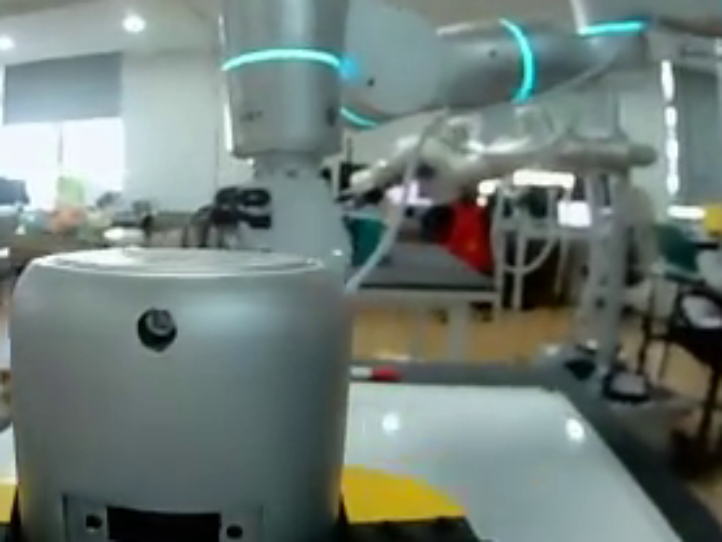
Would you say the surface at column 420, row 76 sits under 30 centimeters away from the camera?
no
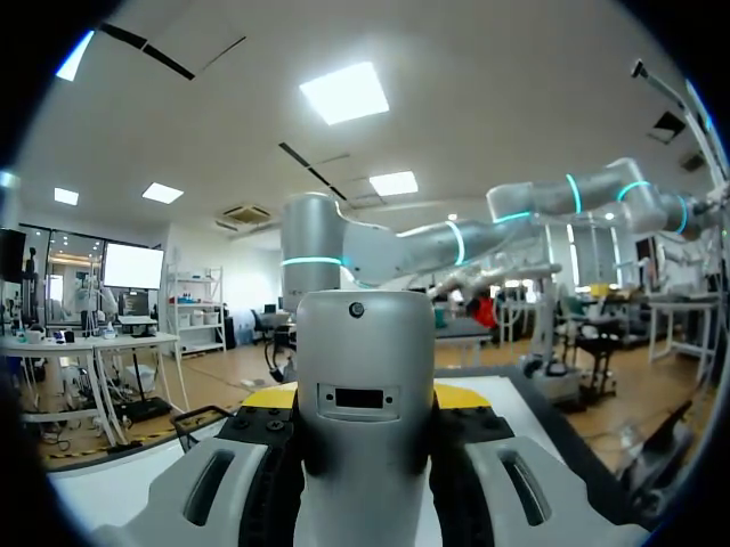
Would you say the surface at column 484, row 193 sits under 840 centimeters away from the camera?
yes
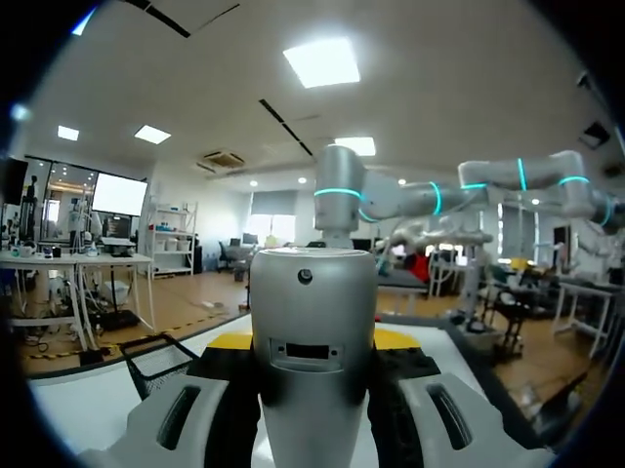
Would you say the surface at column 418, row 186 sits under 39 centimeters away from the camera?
no
